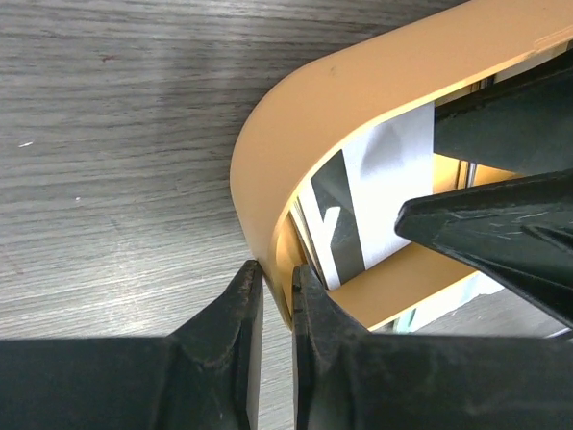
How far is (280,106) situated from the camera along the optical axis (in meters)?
0.119

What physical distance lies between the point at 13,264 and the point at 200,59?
0.283 ft

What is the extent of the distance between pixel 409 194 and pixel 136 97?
104mm

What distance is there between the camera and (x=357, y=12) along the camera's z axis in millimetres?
125

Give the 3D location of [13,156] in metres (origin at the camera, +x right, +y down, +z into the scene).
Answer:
(-0.072, -0.015, 0.108)

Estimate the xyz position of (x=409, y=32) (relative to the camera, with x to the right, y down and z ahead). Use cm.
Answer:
(3.5, -5.3, 12.1)

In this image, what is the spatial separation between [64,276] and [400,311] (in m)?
0.128

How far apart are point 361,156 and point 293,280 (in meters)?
0.047

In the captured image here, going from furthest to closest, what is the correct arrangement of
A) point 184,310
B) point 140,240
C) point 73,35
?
point 184,310 > point 140,240 > point 73,35

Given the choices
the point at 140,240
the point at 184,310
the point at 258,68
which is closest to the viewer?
the point at 258,68

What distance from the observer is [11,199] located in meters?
0.115

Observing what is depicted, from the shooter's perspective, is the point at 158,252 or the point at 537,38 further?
the point at 158,252

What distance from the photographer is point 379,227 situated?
0.546 feet

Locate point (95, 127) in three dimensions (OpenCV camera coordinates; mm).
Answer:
(-52, -24, 113)

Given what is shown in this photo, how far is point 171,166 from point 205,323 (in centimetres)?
6.2

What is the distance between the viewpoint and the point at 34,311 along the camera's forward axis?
0.143m

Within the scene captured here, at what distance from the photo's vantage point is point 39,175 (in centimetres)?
11.4

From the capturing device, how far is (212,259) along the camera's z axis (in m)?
0.166

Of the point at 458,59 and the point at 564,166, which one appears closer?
the point at 458,59

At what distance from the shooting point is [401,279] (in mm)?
178

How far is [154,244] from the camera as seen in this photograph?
148 millimetres

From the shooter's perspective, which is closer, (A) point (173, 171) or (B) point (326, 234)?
(A) point (173, 171)

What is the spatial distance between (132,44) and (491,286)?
0.933 feet
